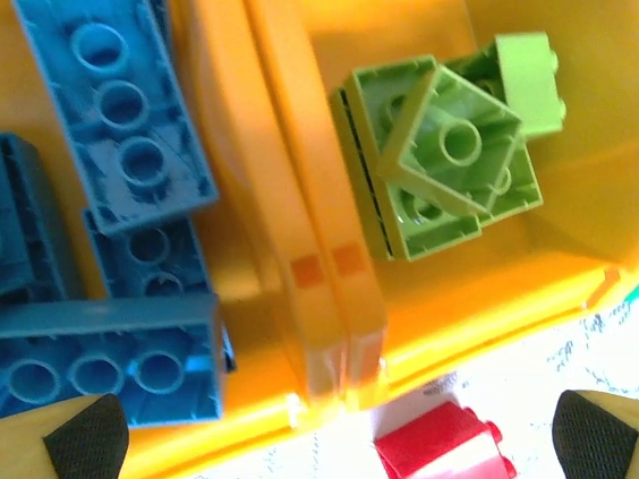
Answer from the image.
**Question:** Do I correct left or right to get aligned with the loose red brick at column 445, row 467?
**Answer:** Right

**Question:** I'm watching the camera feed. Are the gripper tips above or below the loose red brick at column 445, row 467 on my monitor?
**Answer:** Above

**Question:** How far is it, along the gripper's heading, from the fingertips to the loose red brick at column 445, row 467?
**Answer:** Approx. 40 millimetres

